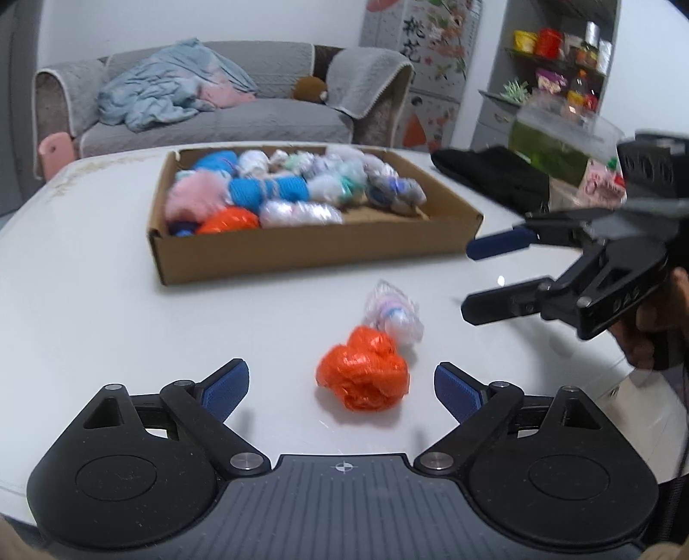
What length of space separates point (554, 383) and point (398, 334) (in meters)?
0.15

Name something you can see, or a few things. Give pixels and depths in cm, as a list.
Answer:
- light blue blanket (168, 86): 100.5 cm
- shallow cardboard box (301, 253): 26.8 cm
- grey sofa (259, 116): 114.9 cm
- white table (86, 302): 20.6 cm

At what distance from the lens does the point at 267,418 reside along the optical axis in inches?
6.70

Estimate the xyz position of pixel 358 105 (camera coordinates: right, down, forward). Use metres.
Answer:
(0.065, -0.768, 1.184)

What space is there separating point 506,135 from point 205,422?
1.73 m

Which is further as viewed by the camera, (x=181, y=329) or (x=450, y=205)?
(x=450, y=205)

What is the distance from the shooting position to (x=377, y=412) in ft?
0.60

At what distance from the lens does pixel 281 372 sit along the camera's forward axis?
196mm

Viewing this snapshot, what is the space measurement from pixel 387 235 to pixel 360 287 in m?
0.06

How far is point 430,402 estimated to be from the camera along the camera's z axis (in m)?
0.19

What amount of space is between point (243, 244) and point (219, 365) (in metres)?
0.10

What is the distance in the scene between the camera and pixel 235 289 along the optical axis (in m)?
0.25

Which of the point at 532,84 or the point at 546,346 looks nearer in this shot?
the point at 546,346

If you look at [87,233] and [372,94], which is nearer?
[87,233]

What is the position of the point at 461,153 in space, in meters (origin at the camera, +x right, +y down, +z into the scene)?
(0.233, -0.270, 0.564)

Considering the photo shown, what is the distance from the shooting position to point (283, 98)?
1516mm

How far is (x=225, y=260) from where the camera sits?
0.24 m

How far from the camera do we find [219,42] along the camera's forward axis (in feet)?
4.08
